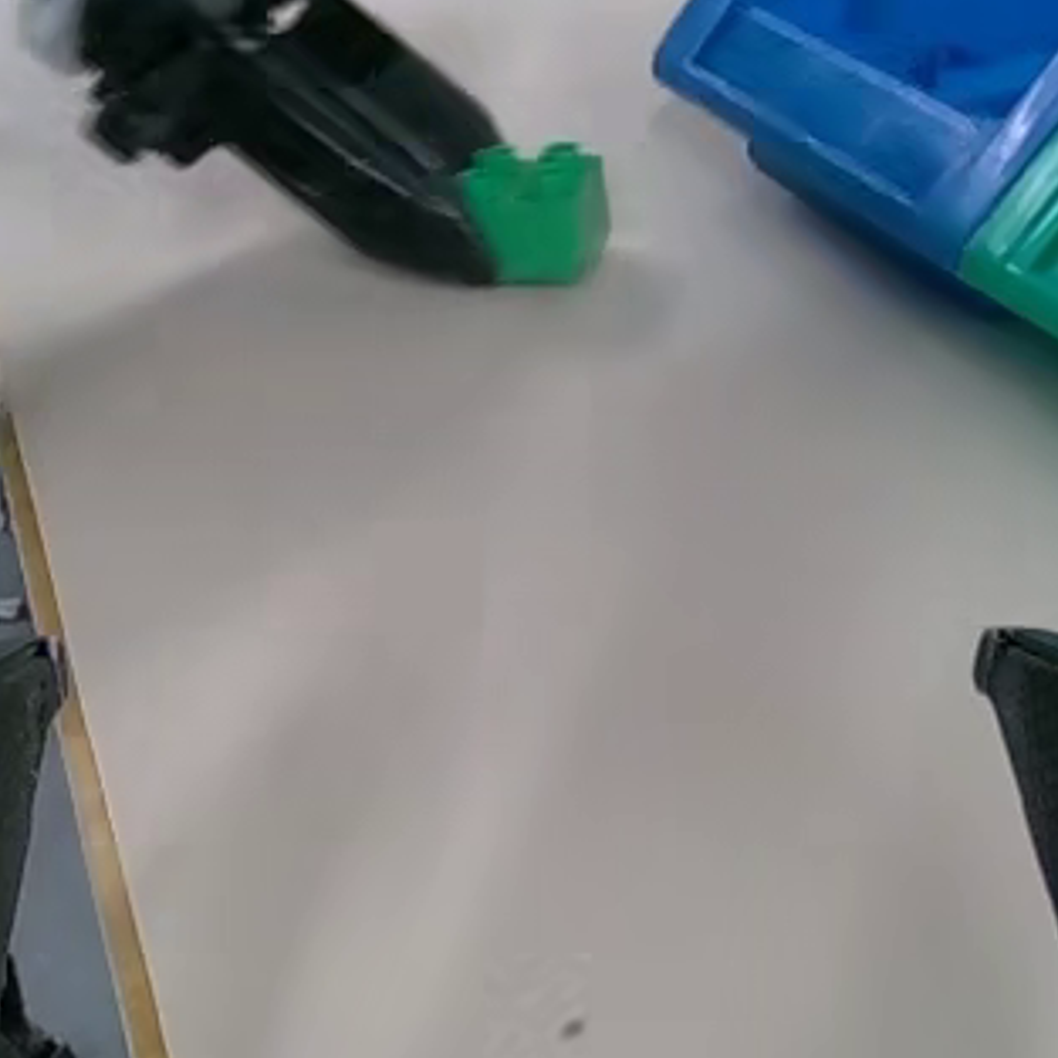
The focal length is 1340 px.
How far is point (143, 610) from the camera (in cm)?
23.7
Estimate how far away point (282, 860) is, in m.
0.195
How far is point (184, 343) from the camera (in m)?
0.303
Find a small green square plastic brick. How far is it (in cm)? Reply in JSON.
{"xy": [539, 211], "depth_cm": 30.4}
